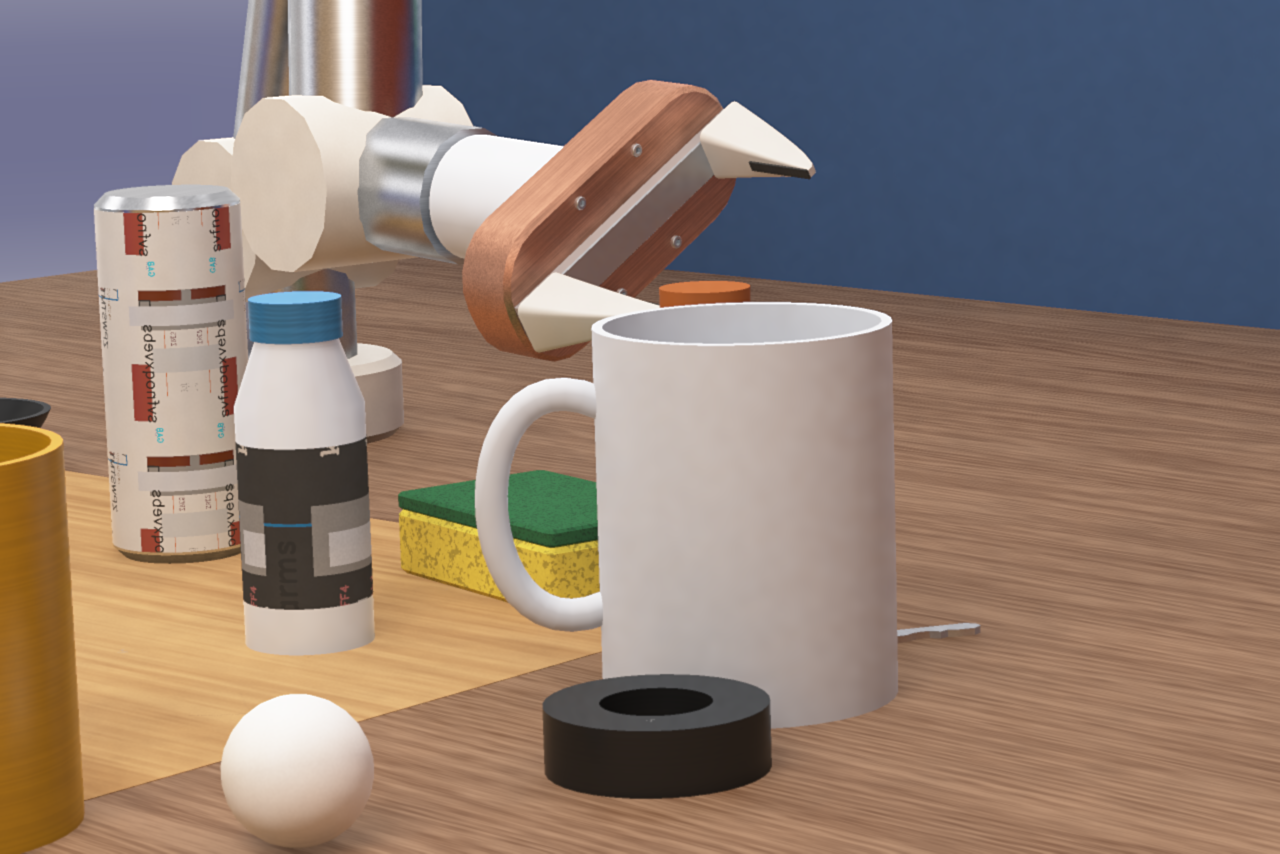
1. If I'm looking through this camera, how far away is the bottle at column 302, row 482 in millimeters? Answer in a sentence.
The camera is 1107 mm from the bottle at column 302, row 482.
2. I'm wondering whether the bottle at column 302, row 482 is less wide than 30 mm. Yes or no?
No.
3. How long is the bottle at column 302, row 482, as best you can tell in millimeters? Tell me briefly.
around 116 mm
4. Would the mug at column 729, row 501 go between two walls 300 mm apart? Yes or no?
Yes.
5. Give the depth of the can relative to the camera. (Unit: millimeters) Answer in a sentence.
It's 1248 mm away.
